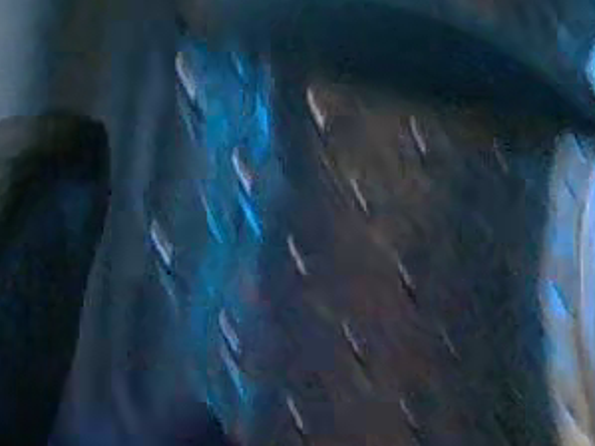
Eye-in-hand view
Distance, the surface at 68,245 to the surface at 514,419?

I'd say 43.7cm.

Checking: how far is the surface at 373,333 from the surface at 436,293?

Close to 4.0cm.

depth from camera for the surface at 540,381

Depth: 49.1cm.

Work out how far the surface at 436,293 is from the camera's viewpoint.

43.7cm, roughly.

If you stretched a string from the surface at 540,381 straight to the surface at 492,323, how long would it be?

Roughly 5.0cm in a straight line.

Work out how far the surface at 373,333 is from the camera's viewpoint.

43.7cm or so.

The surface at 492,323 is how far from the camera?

Around 47.3cm.

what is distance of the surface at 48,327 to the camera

The depth is 7.6cm.

